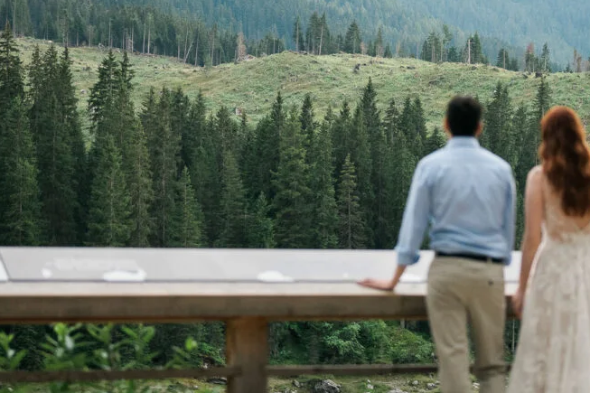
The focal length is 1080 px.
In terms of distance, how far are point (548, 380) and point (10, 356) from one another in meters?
2.85

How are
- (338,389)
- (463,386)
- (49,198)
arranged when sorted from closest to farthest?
(463,386) → (338,389) → (49,198)

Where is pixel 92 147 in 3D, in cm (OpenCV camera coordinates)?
(-1278, -309, 6890)

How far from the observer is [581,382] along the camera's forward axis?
5.06 metres

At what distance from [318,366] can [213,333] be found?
62236mm

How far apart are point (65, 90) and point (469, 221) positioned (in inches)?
2788

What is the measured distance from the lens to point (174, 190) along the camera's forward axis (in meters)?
71.0

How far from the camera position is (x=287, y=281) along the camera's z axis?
556cm

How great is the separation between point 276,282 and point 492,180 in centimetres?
122

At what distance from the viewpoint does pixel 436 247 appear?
16.9ft

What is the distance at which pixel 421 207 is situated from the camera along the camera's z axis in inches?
206

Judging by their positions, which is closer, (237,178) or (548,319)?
(548,319)

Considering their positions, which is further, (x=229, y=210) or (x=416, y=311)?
(x=229, y=210)

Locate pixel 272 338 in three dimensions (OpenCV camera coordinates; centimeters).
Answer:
(-123, 779, 5961)

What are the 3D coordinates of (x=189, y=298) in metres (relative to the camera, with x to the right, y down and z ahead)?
(-0.49, 0.47, 5.06)

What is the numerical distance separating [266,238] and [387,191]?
1040cm

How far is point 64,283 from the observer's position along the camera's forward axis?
5.29m

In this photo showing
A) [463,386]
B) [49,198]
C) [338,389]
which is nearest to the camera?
[463,386]

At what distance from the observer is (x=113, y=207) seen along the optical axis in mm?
63737

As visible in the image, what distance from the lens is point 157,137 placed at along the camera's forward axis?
244ft

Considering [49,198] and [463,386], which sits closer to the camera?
[463,386]

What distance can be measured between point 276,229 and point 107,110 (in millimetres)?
13765

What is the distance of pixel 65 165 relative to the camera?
6686cm
